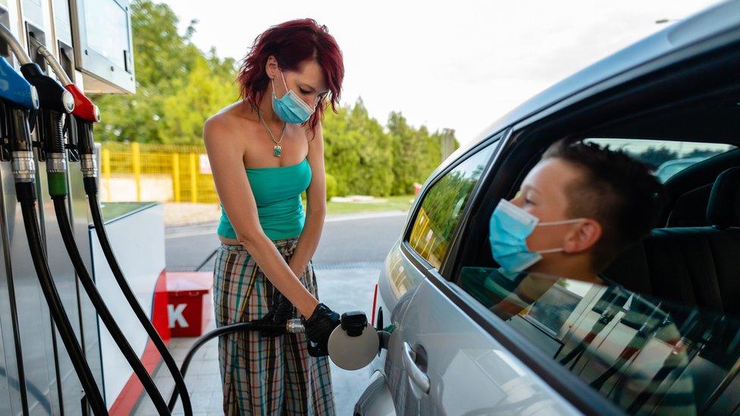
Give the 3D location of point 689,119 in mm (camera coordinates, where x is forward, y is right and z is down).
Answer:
(1288, 840, -233)

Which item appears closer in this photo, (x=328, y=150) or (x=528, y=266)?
(x=528, y=266)

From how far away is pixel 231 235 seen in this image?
1.72 meters

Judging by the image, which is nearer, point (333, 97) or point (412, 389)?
point (412, 389)

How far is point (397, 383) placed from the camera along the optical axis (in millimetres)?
1296

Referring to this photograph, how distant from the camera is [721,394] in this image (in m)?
0.81

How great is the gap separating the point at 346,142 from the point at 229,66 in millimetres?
5925

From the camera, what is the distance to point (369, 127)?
20219 millimetres

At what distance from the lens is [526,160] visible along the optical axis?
3.69 ft

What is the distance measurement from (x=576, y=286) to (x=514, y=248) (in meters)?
0.14

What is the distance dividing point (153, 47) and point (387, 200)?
35.4ft

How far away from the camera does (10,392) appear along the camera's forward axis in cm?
130

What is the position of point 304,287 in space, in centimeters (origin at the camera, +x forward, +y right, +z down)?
(157, -21, 26)

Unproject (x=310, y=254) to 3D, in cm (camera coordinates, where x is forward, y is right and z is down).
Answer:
(184, -22, 18)

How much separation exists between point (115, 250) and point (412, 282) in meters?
1.75

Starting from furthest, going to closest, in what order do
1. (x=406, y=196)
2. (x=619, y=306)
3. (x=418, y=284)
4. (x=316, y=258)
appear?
(x=406, y=196), (x=316, y=258), (x=418, y=284), (x=619, y=306)

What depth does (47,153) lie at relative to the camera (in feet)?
3.87

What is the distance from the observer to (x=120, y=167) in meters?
15.2

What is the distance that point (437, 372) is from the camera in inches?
39.8

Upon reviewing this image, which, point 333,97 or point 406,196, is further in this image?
point 406,196

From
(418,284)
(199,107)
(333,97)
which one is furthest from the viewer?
(199,107)

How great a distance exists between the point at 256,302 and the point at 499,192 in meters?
0.99

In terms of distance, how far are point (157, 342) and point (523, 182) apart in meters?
1.15
